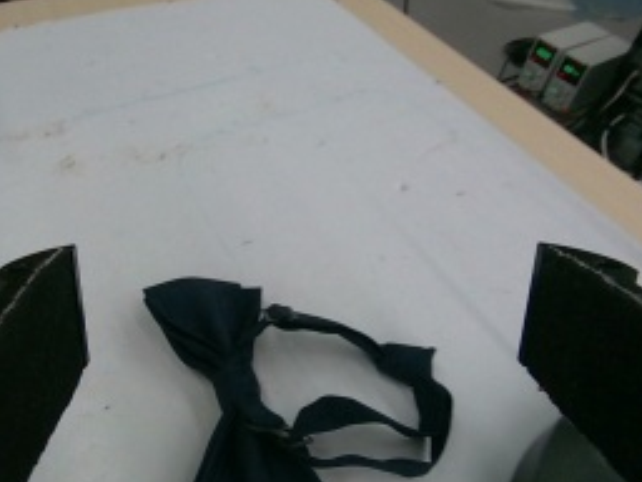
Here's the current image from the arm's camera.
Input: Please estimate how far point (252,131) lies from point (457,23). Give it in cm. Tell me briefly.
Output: Around 182.9cm.
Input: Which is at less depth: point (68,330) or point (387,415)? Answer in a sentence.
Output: The closer one is point (68,330).
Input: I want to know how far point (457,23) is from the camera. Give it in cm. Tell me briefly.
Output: 197.2cm.
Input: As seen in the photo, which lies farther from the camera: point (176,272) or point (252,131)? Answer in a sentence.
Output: It would be point (252,131).
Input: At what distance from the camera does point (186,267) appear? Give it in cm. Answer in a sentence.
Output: It's 26.8cm away.
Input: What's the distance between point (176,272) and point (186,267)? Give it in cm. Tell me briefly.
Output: About 0.6cm, straight-line.
